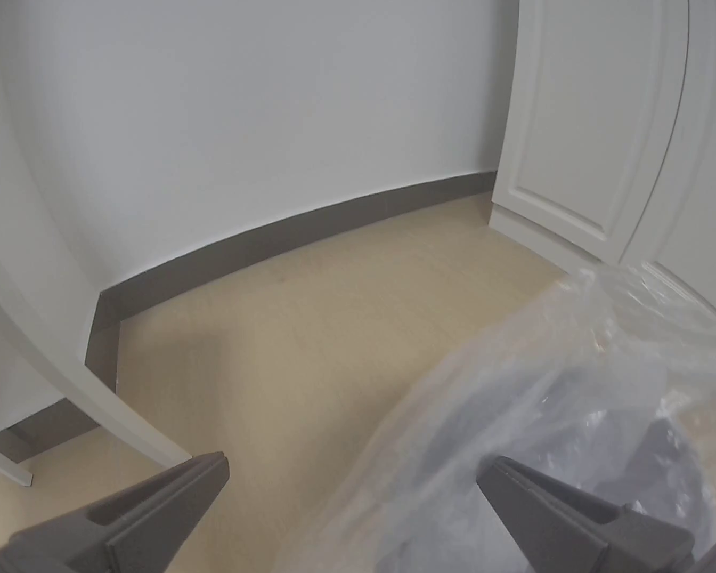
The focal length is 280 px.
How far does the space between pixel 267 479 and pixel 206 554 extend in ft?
0.419

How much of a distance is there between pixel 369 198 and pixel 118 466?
840 millimetres

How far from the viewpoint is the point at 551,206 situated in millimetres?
631

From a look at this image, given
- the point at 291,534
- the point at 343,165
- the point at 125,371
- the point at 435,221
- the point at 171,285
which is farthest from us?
the point at 435,221

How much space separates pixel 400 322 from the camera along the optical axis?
0.519 meters

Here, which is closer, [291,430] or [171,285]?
[291,430]

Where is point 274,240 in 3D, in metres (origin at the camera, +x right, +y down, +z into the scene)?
(-0.211, -0.120, 0.687)

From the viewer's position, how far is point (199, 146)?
479mm

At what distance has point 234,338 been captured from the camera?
1.614 feet

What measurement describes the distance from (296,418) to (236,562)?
21.2cm

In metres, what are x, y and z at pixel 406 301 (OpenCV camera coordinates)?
(0.101, 0.030, 0.566)

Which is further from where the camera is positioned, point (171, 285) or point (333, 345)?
point (171, 285)

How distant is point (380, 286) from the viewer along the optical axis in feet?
1.987

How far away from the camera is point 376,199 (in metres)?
0.803

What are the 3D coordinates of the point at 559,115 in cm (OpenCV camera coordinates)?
(47.4, -41.9, 51.7)

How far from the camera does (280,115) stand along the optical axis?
539 millimetres

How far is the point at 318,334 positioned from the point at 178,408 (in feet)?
0.916

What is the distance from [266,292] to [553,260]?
764 millimetres

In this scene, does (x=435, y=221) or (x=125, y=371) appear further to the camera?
(x=435, y=221)

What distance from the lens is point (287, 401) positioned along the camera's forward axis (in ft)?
1.275

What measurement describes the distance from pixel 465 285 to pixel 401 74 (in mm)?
566

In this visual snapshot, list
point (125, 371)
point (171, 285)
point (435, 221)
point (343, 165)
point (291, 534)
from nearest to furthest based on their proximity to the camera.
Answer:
1. point (291, 534)
2. point (125, 371)
3. point (171, 285)
4. point (343, 165)
5. point (435, 221)

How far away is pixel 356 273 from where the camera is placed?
644 millimetres
